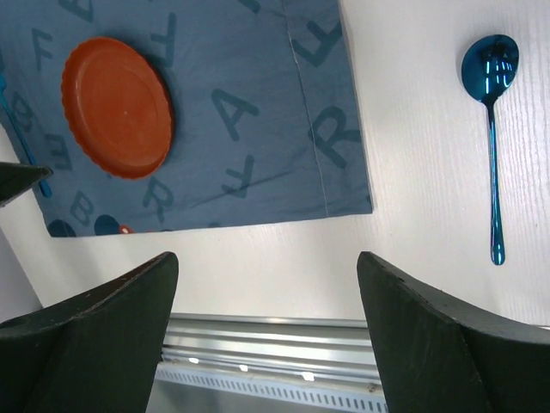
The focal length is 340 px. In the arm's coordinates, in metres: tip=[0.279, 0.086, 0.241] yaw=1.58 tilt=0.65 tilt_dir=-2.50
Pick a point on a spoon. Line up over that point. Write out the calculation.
Spoon: at (491, 130)
Where the gripper would land: (359, 157)
Offset right in the picture ≈ 0.112 m
Offset up in the picture ≈ 0.035 m
Picture right, in the arm's axes = (cos(yaw), sin(yaw)) = (cos(1.58), sin(1.58)) = (-0.009, 1.000)
Picture up, in the arm's axes = (-sin(yaw), cos(yaw)) = (-1.000, -0.009)
Move = offset right * picture right + offset up * picture up = 0.112 * (-0.009, 1.000) + 0.035 * (-1.000, -0.009) = (-0.036, 0.112) m
New position = tip + move = (0.279, 0.086) + (-0.036, 0.112) = (0.243, 0.198) m
Length of the move = sqrt((-0.036)^2 + 0.112^2) = 0.118 m
Lined up before the move (within 0.02 m)? 0.118 >= 0.02, so no
